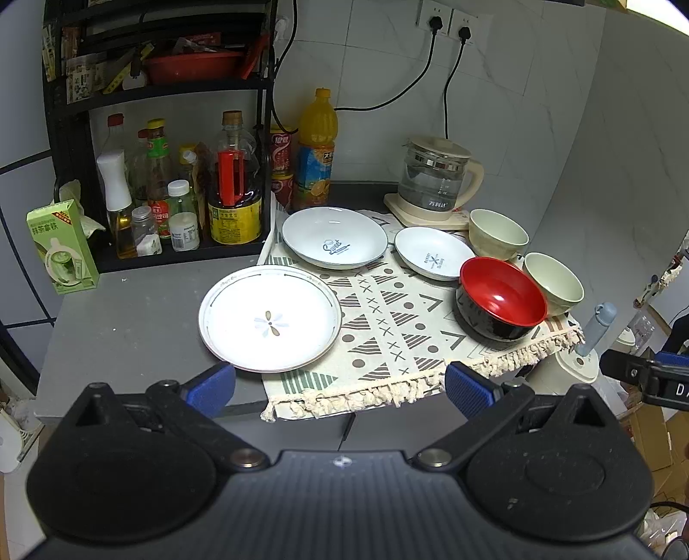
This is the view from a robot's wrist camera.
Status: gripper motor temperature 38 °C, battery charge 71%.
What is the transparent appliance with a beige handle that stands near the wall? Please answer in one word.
Kettle
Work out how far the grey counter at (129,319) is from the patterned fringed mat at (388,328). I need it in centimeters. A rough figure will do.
Around 40 cm
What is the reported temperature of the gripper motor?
38 °C
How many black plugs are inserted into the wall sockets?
There are two black plugs in the wall sockets.
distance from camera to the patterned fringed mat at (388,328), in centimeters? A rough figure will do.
Around 47 cm
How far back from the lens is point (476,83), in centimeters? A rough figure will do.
Around 67 cm
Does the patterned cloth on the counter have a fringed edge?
Yes, it does.
